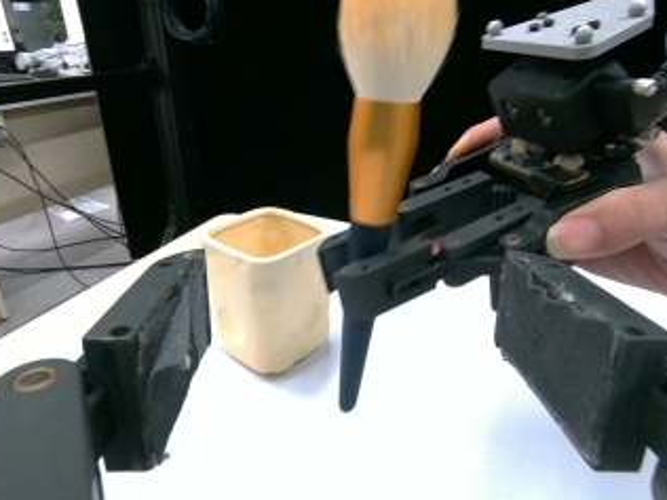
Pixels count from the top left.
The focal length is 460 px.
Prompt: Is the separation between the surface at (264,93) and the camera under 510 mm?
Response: No.

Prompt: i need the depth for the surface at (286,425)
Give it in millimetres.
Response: ~328 mm.

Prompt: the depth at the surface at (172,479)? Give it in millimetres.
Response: ~287 mm.

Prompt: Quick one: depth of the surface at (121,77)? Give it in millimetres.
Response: ~1187 mm.

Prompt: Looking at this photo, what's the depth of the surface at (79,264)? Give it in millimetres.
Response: ~1846 mm.

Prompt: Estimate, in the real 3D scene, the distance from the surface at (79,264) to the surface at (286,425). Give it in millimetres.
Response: ~1827 mm.

